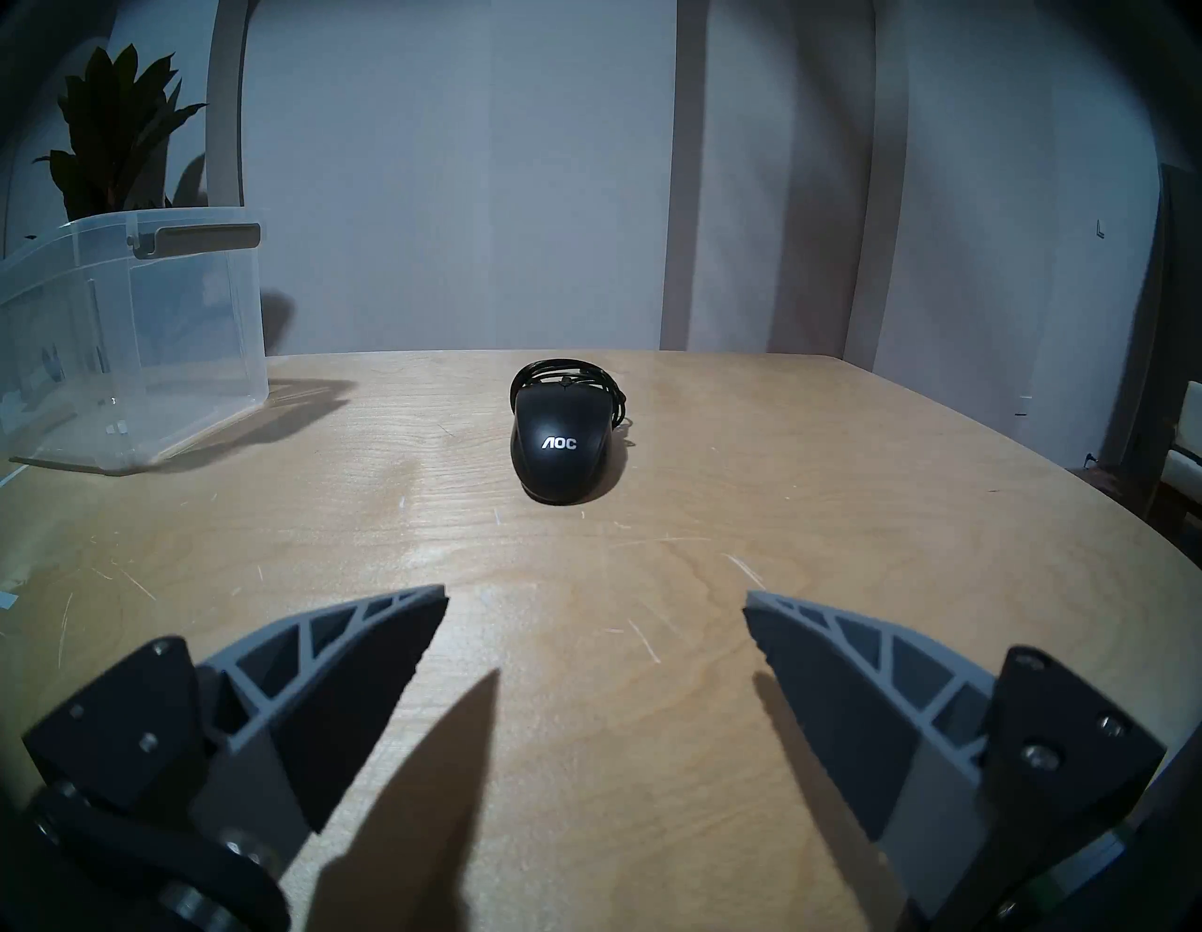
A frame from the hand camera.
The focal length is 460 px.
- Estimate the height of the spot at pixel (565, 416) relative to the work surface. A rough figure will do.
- around 0.04 m
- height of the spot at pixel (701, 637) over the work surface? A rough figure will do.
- around 0.00 m
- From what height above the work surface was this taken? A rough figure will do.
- around 0.12 m
